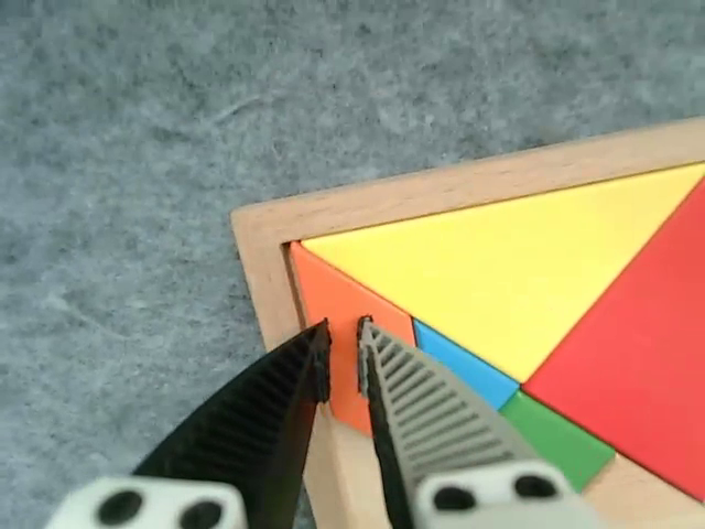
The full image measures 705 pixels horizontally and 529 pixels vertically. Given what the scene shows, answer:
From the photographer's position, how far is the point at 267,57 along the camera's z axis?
0.117m

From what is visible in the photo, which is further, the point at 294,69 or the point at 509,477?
the point at 294,69

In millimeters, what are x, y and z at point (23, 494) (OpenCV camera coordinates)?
(-100, 70, 151)

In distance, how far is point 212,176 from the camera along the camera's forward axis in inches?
4.91

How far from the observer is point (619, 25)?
11.6 centimetres

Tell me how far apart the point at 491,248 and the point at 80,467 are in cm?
13.4

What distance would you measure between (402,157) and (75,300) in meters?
0.094

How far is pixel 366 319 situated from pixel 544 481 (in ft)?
0.192

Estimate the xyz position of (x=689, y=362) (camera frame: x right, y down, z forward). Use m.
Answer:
(0.088, 0.025, 0.129)

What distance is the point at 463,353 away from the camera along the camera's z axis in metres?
0.128

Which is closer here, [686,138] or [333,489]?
[686,138]

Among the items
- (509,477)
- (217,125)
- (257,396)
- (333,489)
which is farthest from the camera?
(333,489)

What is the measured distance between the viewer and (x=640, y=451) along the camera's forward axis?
138mm

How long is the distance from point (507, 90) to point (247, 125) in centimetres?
6.3

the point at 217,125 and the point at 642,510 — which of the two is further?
the point at 642,510

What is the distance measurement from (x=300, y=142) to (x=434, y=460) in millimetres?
79

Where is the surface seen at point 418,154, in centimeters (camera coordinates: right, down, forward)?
(1.6, -2.7, 12.3)

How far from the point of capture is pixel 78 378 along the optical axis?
140mm

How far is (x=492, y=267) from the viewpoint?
0.122 m

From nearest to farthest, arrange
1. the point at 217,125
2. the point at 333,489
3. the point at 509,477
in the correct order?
the point at 509,477
the point at 217,125
the point at 333,489

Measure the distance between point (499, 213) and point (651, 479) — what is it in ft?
0.300

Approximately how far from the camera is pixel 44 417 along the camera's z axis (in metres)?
0.143

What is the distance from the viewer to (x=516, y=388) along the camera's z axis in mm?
131
